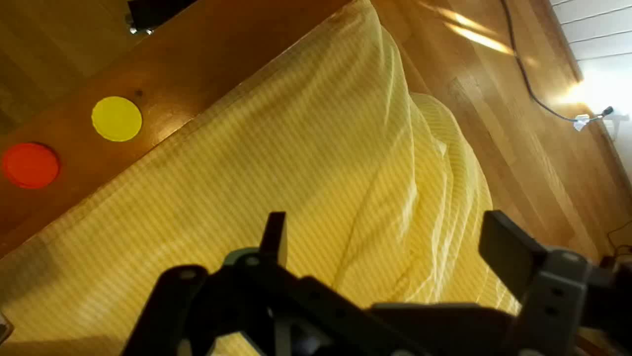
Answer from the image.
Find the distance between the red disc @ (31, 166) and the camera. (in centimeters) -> 34.5 centimeters.
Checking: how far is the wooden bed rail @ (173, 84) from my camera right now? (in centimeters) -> 36.8 centimeters.
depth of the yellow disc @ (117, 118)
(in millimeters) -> 360 millimeters.
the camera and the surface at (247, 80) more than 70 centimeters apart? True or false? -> False.
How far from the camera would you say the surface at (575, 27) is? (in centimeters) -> 157.6 centimeters.
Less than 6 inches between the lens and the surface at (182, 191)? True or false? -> False.
